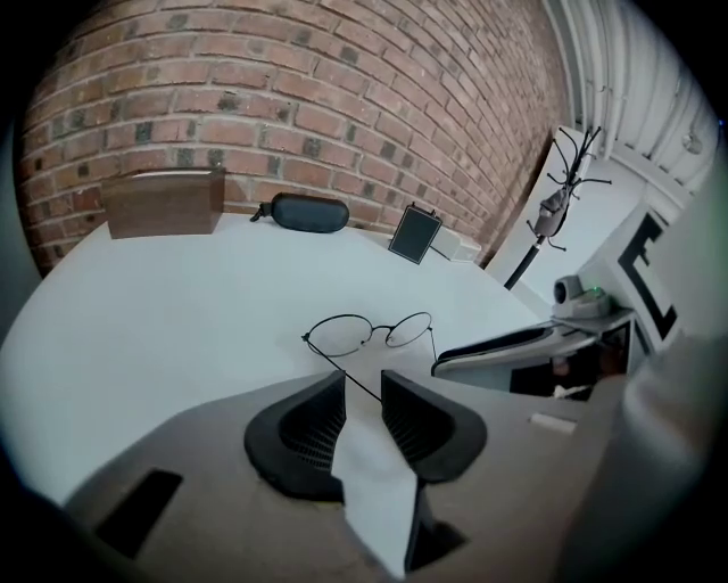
Determine whether point (362, 167) is positioned farther from the camera than point (226, 392).
(A) Yes (B) No
-> A
depth of point (388, 374)
(A) 31 mm (B) 102 mm (C) 186 mm (D) 56 mm
-> B
Which is the closer of the two, point (519, 362) or point (259, 164)?
(A) point (259, 164) (B) point (519, 362)
-> B
